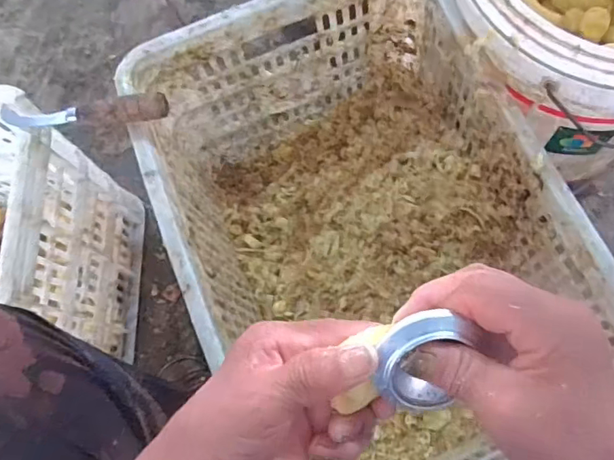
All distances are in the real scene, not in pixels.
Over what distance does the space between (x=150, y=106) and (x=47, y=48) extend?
1.805ft

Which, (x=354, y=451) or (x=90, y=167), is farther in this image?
(x=90, y=167)

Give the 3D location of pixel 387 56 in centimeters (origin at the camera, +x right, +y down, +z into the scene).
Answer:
(11.1, -23.6, 70.1)

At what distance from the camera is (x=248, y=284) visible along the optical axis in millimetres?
701

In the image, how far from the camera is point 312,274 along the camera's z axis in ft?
2.221

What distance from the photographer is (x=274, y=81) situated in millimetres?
662

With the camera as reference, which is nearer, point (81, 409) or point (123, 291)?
point (81, 409)

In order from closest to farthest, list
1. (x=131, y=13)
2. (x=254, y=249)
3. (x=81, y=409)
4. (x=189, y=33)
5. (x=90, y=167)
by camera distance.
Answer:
(x=81, y=409) → (x=189, y=33) → (x=90, y=167) → (x=254, y=249) → (x=131, y=13)

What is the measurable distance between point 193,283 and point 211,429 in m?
0.230

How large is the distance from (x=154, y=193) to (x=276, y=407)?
0.309 m

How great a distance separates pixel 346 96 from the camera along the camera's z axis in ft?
2.430

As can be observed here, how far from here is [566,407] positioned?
0.212 meters

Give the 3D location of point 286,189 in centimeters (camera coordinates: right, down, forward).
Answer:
(-2.7, -5.6, 73.8)

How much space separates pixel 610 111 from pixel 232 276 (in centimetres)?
44.4

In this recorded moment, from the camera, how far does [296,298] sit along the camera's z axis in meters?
0.691

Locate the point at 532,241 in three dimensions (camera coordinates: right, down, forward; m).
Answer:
(0.251, 0.013, 0.553)

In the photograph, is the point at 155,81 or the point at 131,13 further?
the point at 131,13

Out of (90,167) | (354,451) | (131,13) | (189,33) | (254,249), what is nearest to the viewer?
(354,451)

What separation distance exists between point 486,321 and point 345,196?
0.441m

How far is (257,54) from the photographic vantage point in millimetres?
609

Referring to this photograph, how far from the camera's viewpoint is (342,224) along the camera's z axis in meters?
0.670

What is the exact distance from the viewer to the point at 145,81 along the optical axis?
580mm

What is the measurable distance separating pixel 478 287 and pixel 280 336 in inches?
4.45
